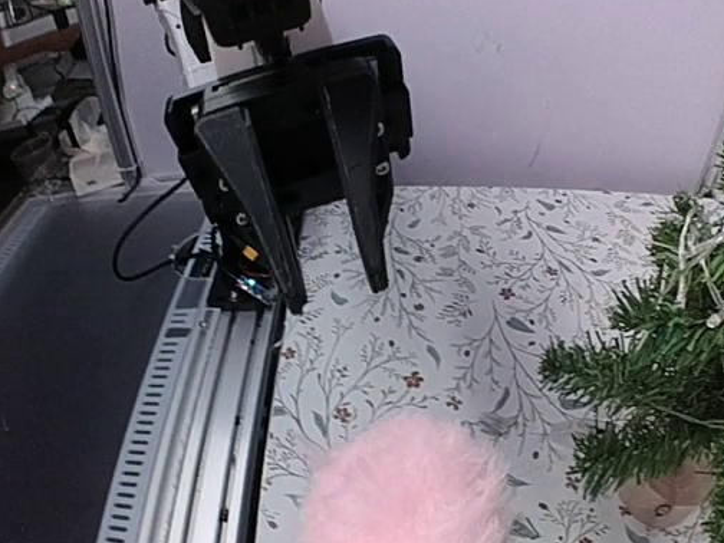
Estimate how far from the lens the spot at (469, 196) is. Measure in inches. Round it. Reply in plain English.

Depth: 28 inches.

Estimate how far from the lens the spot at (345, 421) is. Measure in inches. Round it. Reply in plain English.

Depth: 17 inches.

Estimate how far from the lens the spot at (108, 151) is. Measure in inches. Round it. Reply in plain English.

Depth: 29 inches.

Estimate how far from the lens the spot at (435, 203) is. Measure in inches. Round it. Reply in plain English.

Depth: 27 inches.

